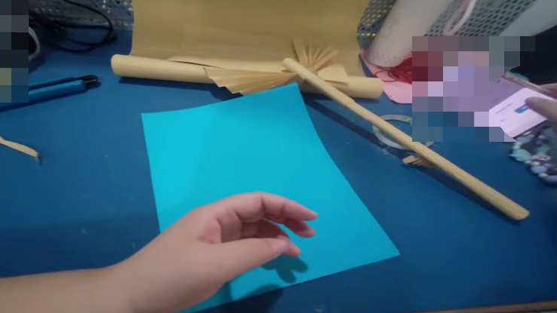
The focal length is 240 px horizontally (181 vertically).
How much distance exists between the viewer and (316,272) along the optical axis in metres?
0.195

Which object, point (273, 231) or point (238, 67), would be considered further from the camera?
point (238, 67)

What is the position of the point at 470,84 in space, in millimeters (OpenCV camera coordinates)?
(268, -128, 397)

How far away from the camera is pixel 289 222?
0.565ft

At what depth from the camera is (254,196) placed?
0.509 ft

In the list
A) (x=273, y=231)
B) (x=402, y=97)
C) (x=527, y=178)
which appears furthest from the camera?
(x=402, y=97)

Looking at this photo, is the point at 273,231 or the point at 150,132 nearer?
the point at 273,231

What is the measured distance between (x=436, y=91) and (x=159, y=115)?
40.0 centimetres

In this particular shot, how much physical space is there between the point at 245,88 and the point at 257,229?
255 mm

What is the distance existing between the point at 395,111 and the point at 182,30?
37.7 cm

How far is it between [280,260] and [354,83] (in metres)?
0.350

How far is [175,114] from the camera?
0.302 metres

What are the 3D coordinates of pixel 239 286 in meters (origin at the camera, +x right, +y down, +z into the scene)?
(-0.032, 0.142, 0.173)

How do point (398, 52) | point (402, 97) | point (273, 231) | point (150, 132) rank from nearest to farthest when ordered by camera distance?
point (273, 231)
point (150, 132)
point (402, 97)
point (398, 52)

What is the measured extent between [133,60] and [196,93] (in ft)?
0.331

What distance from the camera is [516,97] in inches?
15.52

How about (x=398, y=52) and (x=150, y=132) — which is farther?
(x=398, y=52)

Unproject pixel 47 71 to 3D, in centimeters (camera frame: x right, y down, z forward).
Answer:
(-33.6, -16.1, 33.3)

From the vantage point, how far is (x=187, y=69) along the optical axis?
1.140 ft

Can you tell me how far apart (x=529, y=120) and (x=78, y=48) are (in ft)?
2.258

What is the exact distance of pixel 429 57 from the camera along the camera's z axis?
1.363 feet

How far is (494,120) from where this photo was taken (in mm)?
403

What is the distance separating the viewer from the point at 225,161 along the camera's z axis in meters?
0.257
